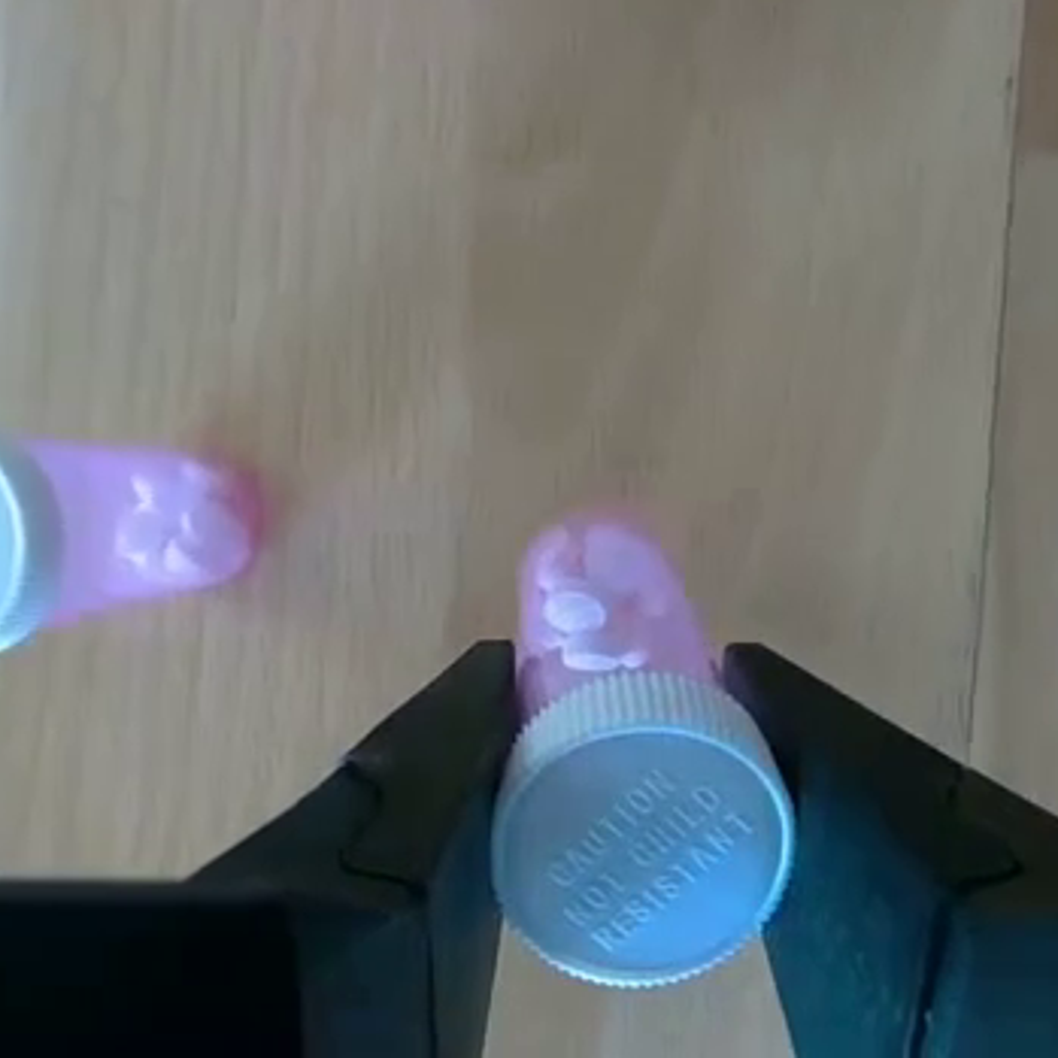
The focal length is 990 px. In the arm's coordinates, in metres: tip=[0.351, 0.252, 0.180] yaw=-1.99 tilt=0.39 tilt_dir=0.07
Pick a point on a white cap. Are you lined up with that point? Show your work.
White cap: pixel (644, 820)
Spot straight below the gripper: (636, 691)
Gap right in the image: about 0.004 m
Gap up in the image: about -0.004 m
Image right, in the arm's axes = (cos(yaw), sin(yaw)) = (cos(-1.99), sin(-1.99)) = (-0.407, -0.913)
Image up, in the arm's axes = (-sin(yaw), cos(yaw)) = (0.913, -0.407)
Move = gap right * image right + gap up * image up = 0.004 * (-0.407, -0.913) + (-0.004) * (0.913, -0.407) = (-0.005, -0.002) m
Goal = tip + move = (0.351, 0.252) + (-0.005, -0.002) = (0.346, 0.250) m
Distance to move = sqrt((-0.005)^2 + (-0.002)^2) = 0.005 m
Lined up (within 0.02 m)? 0.005 < 0.02, so yes
